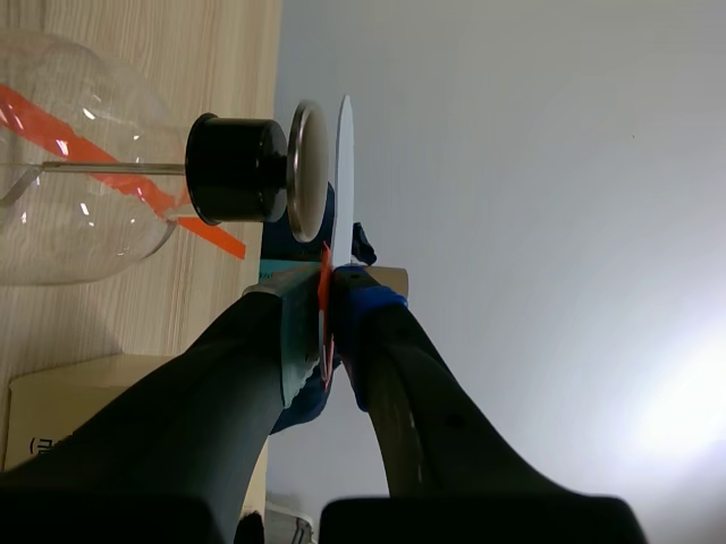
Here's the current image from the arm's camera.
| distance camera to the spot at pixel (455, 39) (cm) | 101.1 |
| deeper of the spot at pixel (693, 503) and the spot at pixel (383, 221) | spot at pixel (693, 503) |
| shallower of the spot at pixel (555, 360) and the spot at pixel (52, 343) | spot at pixel (52, 343) |
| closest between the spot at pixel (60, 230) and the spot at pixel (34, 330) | spot at pixel (60, 230) |
